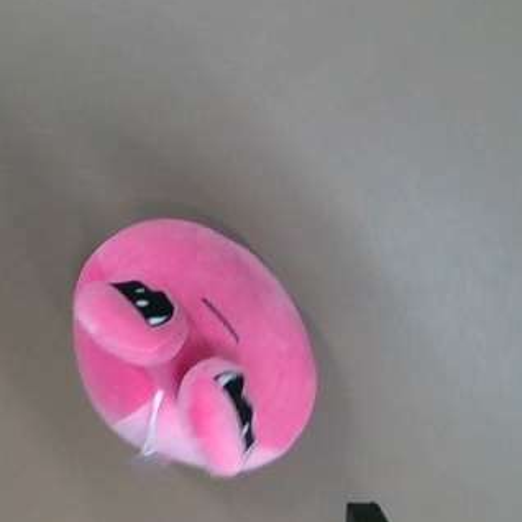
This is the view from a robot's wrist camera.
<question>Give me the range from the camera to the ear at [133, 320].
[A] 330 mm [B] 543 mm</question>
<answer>A</answer>
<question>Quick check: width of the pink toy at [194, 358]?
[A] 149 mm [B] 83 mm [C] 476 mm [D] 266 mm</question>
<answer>A</answer>
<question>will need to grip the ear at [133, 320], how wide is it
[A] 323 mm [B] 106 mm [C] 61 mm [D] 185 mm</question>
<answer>C</answer>
